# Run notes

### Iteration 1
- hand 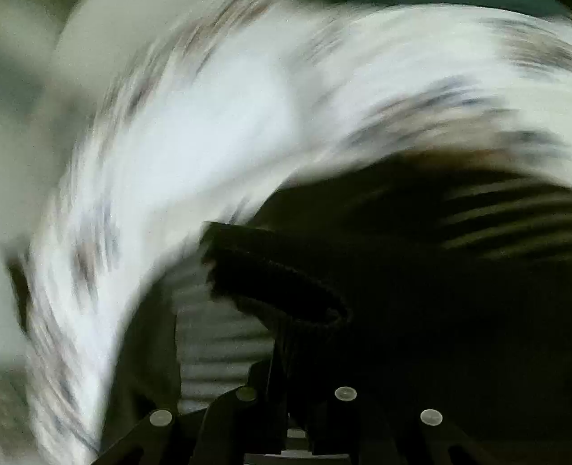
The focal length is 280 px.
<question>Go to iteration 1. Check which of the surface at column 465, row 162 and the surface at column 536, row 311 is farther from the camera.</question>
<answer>the surface at column 465, row 162</answer>
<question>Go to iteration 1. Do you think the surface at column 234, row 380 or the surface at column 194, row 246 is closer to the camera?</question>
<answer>the surface at column 234, row 380</answer>

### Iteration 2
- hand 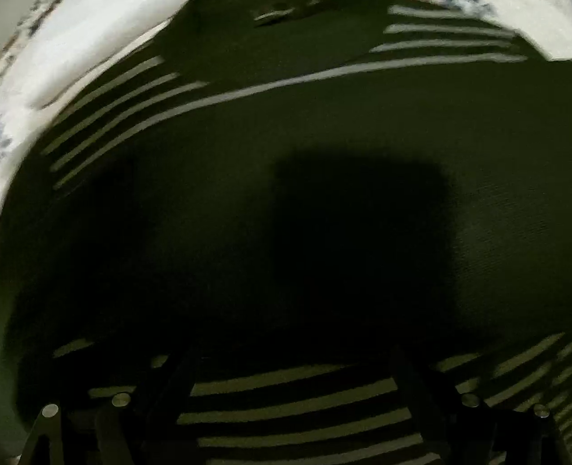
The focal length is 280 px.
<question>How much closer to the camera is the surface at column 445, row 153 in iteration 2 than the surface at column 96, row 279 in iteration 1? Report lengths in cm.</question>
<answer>18.0 cm</answer>
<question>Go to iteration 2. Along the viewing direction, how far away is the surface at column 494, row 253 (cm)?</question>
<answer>9.5 cm</answer>
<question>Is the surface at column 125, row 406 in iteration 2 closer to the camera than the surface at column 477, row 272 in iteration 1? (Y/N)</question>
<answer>Y</answer>
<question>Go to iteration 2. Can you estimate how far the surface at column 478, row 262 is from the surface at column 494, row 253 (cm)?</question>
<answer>0.9 cm</answer>
